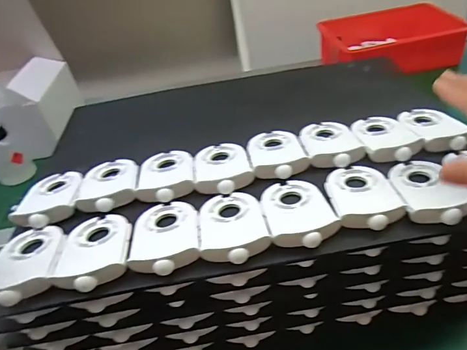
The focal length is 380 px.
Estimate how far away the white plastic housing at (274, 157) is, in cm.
40.2
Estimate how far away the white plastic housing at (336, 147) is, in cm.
40.6
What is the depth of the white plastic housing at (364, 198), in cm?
34.4
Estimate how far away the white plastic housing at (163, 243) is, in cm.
33.2
